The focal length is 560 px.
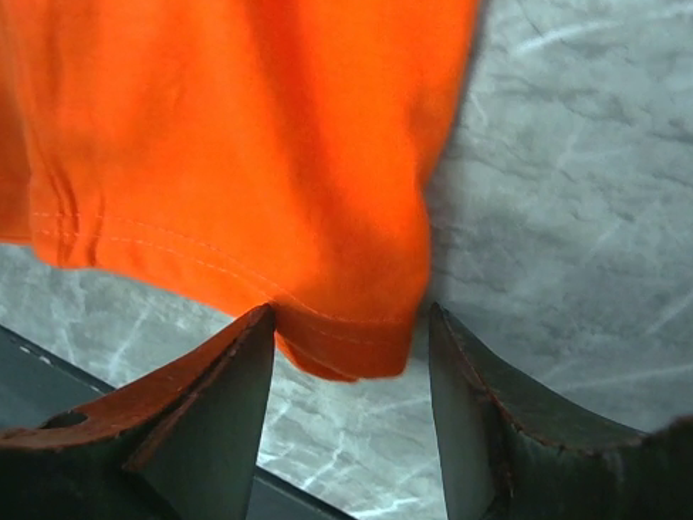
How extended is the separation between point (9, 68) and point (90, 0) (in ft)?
0.144

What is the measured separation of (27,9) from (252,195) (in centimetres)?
7.5

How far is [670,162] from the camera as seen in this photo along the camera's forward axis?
4.29 inches

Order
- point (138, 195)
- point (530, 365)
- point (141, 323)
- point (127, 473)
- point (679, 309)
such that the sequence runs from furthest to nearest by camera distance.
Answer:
point (141, 323)
point (138, 195)
point (530, 365)
point (679, 309)
point (127, 473)

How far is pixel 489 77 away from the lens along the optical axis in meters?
0.116

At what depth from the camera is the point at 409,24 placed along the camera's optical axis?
0.113 meters

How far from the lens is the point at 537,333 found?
13.9cm

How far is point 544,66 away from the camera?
0.111 meters

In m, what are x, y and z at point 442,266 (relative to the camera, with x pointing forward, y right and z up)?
(0.142, 0.024, -0.002)

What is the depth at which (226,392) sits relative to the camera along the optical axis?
102 mm

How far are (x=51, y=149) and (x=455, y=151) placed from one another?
118 millimetres

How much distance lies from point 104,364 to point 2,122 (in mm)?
99

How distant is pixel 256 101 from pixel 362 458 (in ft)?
0.398

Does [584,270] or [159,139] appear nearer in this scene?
[584,270]

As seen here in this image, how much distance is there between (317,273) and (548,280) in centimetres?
5.7

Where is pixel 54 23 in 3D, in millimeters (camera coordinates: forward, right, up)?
(145, -75, 61)

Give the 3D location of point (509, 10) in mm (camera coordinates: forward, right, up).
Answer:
(109, 32, 50)

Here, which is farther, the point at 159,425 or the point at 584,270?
the point at 584,270

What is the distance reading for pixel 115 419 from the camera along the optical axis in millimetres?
77

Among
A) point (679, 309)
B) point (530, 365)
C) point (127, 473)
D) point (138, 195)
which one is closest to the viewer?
point (127, 473)

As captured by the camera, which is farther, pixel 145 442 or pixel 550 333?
pixel 550 333

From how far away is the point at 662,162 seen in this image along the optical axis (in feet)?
0.359

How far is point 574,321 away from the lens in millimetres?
133
